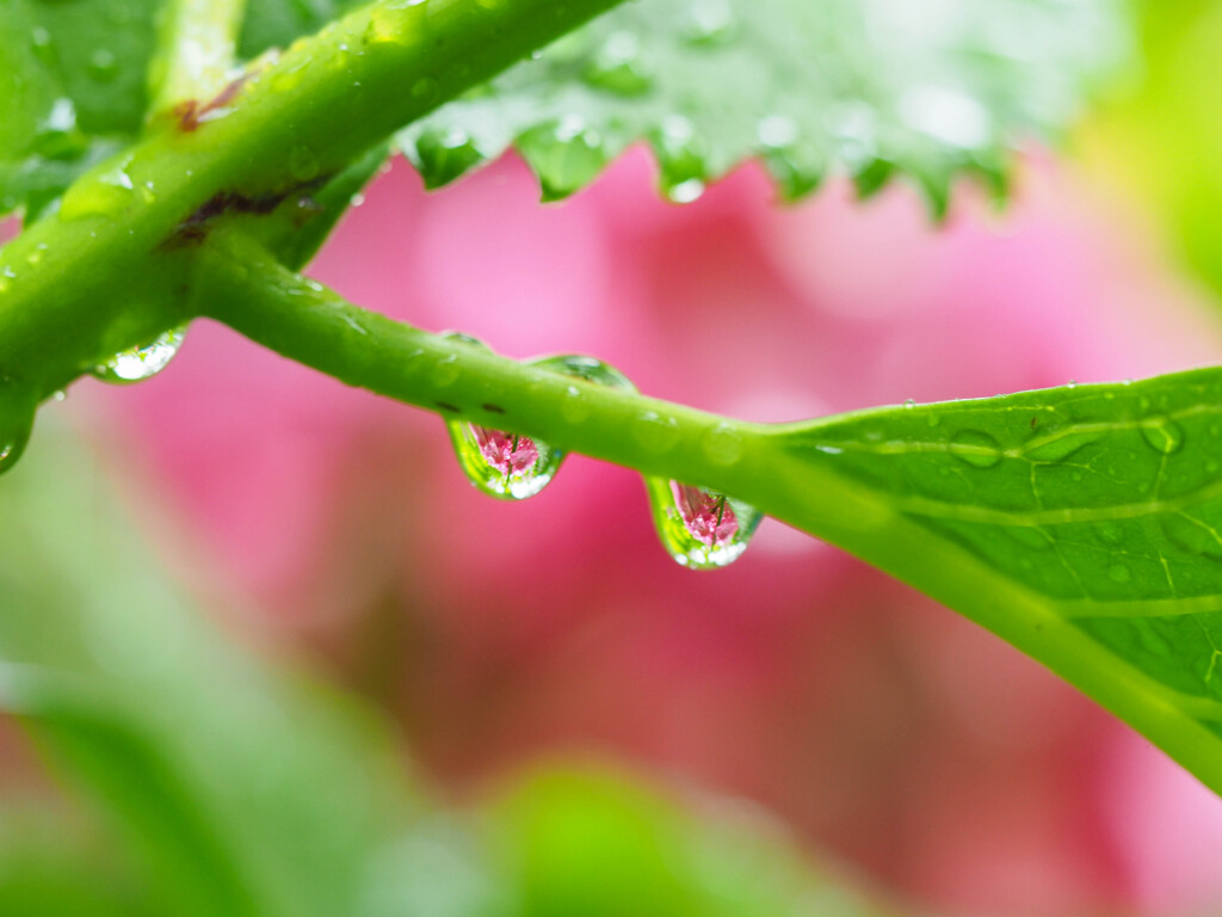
How long do you think the plant stem at (464, 375) is, in millimeters? Digits only.
19
What's the camera's distance to the plant stem at (464, 375), in millimeters? Digits only.
60
the plant stem at (464, 375) how wide
Give it in millimeters. Digits only.
2
